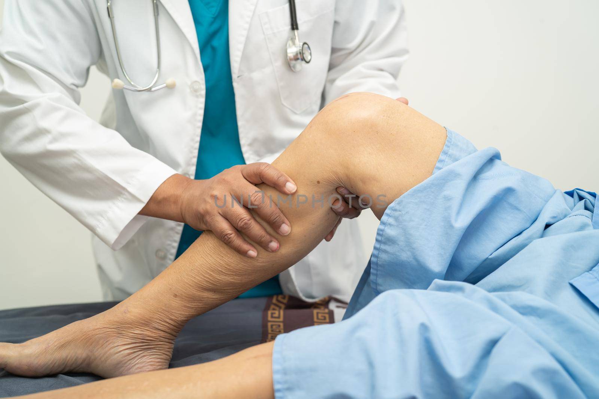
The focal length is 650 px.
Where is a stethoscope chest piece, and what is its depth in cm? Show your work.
Pixel: (298, 52)
Edge pixels: (295, 30), (300, 70)
Apparent span = sqrt((300 - 295)**2 + (70 - 30)**2) = 40 px
True span ~ 6.0 cm
Distance = focal length * true span / apparent span = 650 * 6.0 / 40 = 97.5 cm
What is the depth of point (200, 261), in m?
0.818
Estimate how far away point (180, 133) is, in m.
0.987
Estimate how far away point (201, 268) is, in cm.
81.4
